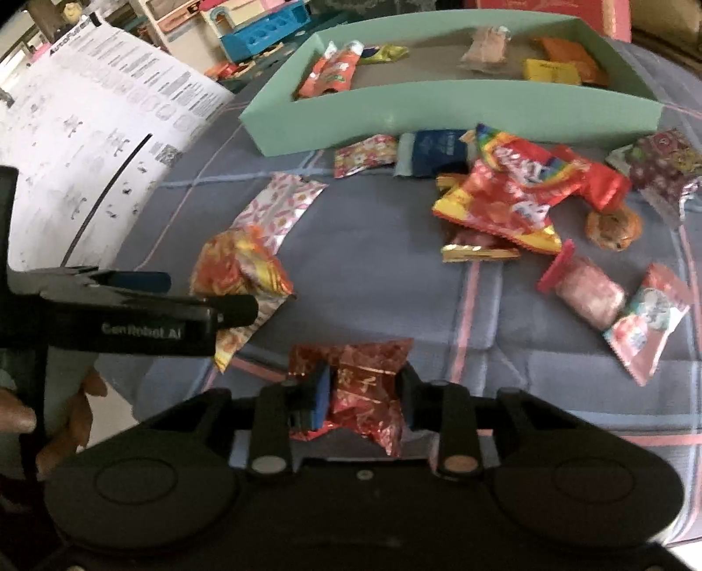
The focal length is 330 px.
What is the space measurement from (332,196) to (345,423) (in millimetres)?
183

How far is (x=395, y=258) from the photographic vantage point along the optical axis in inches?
8.24

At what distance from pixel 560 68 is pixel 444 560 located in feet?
1.209

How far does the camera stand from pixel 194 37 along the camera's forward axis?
63.7 centimetres

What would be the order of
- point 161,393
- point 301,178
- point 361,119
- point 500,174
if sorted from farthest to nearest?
point 301,178, point 361,119, point 161,393, point 500,174

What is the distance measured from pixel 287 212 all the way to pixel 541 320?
19.8cm

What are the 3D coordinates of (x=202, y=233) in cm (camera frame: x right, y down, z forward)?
(-15.5, -5.5, 28.4)

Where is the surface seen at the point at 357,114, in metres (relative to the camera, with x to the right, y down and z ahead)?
(-0.005, -0.149, 0.248)

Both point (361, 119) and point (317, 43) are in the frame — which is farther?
point (317, 43)

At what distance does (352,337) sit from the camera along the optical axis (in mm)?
191

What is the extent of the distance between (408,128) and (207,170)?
0.247 m

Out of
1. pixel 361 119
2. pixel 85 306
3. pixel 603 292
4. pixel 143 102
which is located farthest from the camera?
pixel 143 102

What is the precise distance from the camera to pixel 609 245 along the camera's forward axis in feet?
0.511

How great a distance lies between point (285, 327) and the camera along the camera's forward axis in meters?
0.207

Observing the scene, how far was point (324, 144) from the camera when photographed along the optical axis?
28.5 centimetres

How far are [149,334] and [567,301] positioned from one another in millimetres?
205

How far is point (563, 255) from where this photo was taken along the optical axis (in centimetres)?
16.8

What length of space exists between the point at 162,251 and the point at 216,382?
0.178 m

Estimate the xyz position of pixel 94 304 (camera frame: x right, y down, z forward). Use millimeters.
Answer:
(-106, 6, 97)

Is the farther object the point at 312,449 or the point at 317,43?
the point at 317,43

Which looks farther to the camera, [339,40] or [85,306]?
[339,40]

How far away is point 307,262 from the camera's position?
0.228 meters

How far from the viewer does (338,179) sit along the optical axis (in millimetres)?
261
